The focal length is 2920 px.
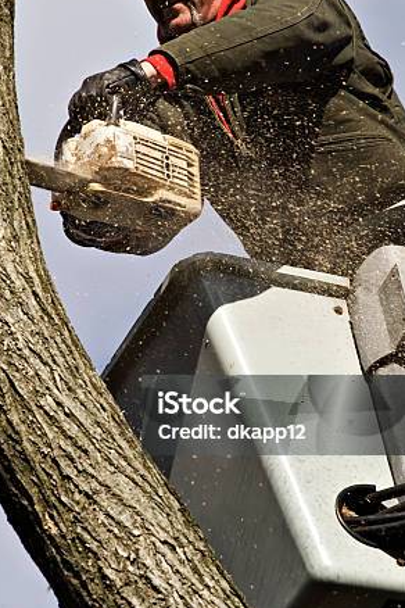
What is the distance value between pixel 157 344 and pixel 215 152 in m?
1.12

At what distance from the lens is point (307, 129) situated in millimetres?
8011

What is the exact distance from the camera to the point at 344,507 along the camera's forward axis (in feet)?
19.4

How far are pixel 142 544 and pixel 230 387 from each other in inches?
78.0

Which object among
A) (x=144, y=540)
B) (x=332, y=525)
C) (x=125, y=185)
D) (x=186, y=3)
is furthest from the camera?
(x=186, y=3)

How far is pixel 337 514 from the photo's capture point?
19.2 ft

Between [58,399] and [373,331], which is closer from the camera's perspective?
[58,399]

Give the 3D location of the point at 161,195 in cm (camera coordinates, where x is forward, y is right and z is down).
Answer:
(733, -10, -27)

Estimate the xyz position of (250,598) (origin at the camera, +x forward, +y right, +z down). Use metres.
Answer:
(6.35, 0.10, 0.64)

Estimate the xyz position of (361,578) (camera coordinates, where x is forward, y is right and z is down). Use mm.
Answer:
(5994, 326, 562)

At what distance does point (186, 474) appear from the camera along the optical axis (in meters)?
6.88

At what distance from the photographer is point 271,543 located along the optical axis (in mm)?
6244

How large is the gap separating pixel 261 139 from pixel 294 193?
18cm

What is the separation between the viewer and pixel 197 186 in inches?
296

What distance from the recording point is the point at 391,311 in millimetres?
6656

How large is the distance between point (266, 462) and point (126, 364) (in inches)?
45.5

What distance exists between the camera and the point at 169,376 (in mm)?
6975

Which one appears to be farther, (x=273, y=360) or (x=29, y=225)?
(x=273, y=360)

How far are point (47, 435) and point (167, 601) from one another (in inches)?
12.7

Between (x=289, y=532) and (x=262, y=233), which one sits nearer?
(x=289, y=532)

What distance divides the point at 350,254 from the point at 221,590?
9.43ft

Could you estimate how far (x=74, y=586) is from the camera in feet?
14.6

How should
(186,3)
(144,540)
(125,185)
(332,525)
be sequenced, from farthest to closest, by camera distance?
(186,3) > (125,185) > (332,525) > (144,540)
